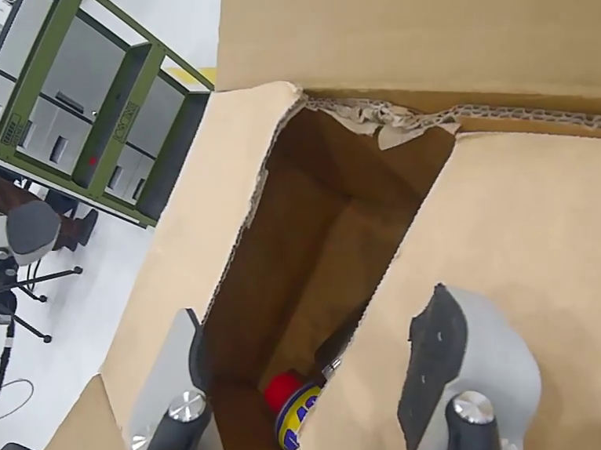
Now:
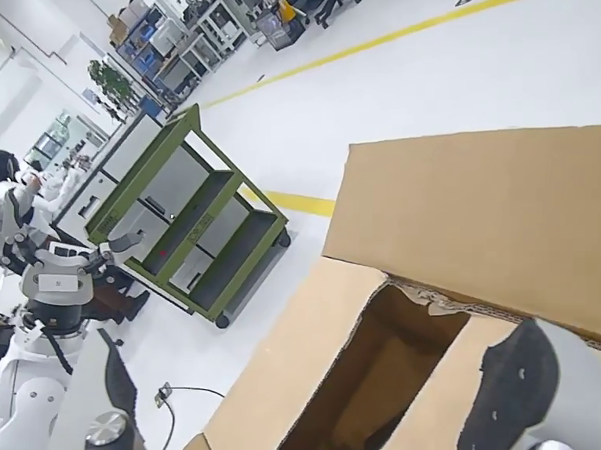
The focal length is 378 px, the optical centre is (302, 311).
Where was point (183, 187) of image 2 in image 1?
[100, 75]
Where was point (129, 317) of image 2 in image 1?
[82, 242]
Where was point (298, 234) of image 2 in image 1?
hidden
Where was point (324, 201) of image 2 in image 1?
hidden
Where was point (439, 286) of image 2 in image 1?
[392, 88]
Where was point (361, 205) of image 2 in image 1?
out of view
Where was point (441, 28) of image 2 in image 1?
out of view
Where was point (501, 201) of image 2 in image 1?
out of view
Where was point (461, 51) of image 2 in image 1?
out of view
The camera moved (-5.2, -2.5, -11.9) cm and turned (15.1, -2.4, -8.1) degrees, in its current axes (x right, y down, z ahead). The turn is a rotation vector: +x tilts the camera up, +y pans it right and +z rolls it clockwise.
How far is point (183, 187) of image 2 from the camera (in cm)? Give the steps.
Same point in image 1: (100, 75)
Lens distortion: too large to triangulate
Depth ≈ 188.2 cm
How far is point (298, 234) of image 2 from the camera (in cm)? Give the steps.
Same point in image 1: hidden, so can't triangulate
Depth ≈ 190.8 cm
